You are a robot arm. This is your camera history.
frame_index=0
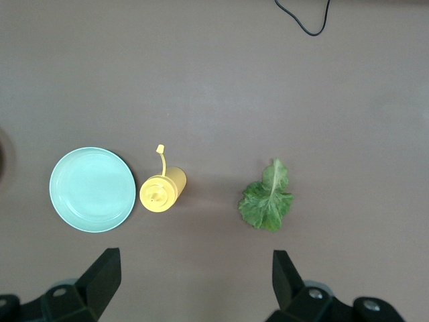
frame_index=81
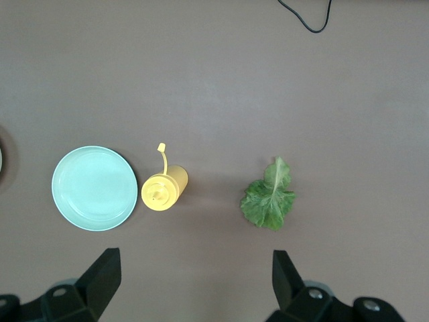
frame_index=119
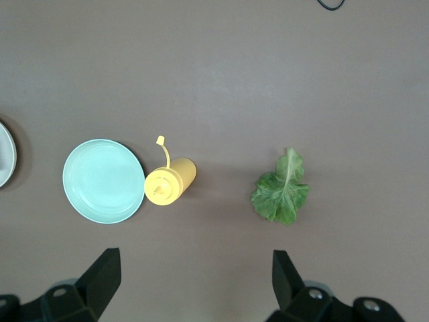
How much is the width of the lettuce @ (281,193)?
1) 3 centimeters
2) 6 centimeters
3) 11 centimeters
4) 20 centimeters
3
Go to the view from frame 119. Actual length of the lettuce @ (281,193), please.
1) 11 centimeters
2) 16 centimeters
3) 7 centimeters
2
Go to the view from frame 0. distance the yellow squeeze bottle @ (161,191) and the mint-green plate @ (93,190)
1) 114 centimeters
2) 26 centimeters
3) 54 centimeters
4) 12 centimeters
2
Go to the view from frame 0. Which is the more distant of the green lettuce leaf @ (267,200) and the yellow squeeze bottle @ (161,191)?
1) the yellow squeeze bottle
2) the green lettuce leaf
2
